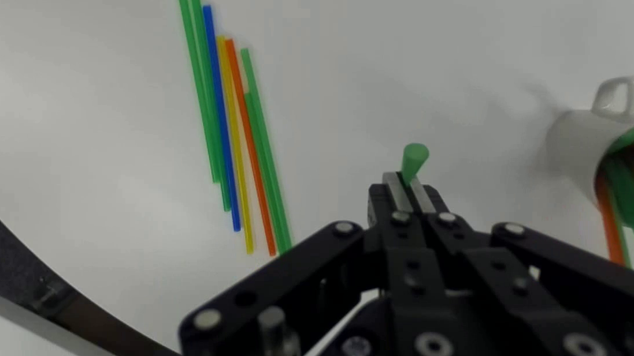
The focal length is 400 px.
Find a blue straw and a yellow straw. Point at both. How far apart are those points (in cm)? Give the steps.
Blue straw: pixel (206, 8), depth ≈ 39.6 cm
Yellow straw: pixel (219, 40), depth ≈ 40.2 cm
Gap across the image ≈ 3.2 cm
Depth gap = 40.2 − 39.6 = 0.6 cm
Distance = √(gap across the image² + depth gap²) = √(3.2² + 0.6²) = 3.3 cm
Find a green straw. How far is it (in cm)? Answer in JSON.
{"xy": [245, 51], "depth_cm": 40.3}
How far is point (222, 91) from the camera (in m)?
0.42
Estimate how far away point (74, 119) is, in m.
0.45
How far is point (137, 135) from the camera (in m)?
0.44
